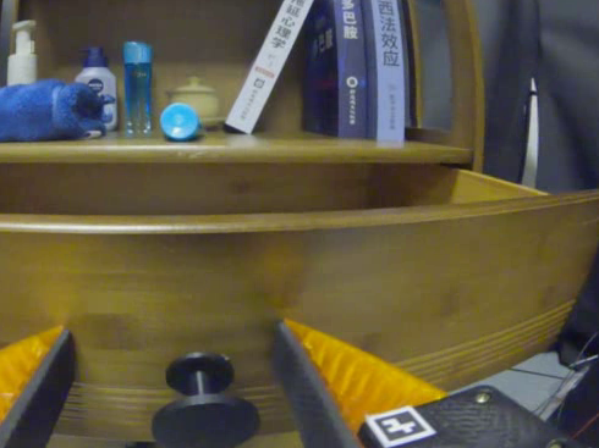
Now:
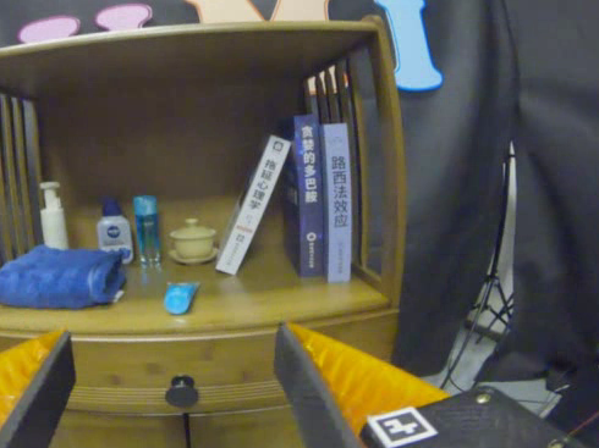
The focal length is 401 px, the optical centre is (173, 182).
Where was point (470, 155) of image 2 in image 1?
[495, 75]
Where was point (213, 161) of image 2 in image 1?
[222, 25]
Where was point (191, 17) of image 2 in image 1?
out of view
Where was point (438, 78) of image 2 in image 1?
out of view
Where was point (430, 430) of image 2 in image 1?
on the gripper
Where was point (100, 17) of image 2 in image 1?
out of view
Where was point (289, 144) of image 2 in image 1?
out of view
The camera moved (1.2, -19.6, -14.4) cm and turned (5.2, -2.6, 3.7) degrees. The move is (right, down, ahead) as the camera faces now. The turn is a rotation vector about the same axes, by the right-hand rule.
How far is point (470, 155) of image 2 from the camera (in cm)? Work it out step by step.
Same point in image 1: (495, 75)
Lens distortion: too large to triangulate
Estimated depth ≈ 80.4 cm
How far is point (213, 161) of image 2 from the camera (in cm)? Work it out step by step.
Same point in image 1: (222, 25)
Lens distortion: too large to triangulate
Estimated depth ≈ 77.4 cm
